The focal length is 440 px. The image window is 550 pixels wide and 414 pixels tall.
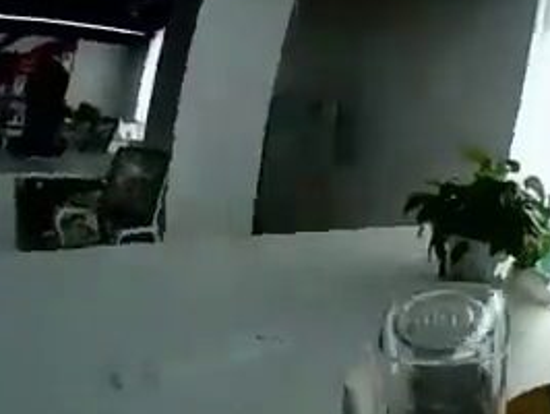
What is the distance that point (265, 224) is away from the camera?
13.625 ft

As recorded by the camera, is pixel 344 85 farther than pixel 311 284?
Yes

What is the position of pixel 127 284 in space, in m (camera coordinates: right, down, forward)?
(-0.314, 0.147, 0.856)

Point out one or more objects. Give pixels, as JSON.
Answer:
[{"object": "clear jar", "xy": [441, 377]}]

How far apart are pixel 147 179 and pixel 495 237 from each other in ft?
5.856

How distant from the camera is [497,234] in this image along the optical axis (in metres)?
0.933

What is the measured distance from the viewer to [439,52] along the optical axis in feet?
9.104

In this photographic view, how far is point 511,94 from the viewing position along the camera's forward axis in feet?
7.673

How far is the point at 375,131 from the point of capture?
3195 millimetres

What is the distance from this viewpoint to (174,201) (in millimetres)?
2962

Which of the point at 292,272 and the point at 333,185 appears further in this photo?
the point at 333,185

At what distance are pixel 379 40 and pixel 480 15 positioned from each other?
881 mm

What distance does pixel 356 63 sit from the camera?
338.7 centimetres

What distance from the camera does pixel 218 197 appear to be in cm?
315.7

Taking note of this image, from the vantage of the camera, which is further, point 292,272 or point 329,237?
point 329,237

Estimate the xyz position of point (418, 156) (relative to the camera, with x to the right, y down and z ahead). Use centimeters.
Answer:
(98.0, -35.7, 288.2)

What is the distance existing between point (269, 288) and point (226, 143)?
2300 millimetres

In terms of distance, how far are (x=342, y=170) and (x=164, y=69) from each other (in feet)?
5.308
